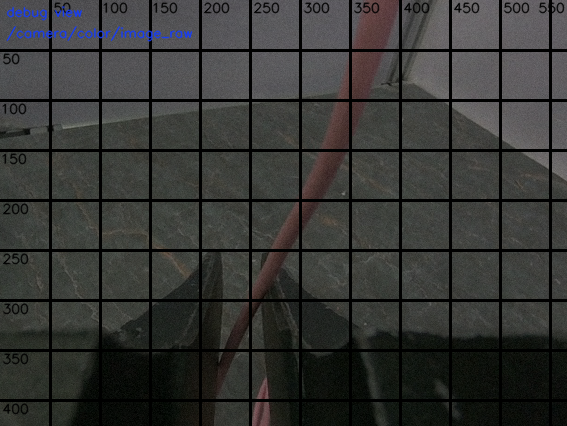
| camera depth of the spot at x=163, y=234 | 39.4 cm |
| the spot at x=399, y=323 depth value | 36.2 cm |
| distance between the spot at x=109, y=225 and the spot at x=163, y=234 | 5.6 cm |
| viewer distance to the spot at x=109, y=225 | 39.0 cm |
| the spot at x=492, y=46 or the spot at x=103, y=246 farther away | the spot at x=492, y=46 |
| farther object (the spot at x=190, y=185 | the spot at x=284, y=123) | the spot at x=284, y=123 |
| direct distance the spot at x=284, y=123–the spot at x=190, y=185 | 20.2 cm |
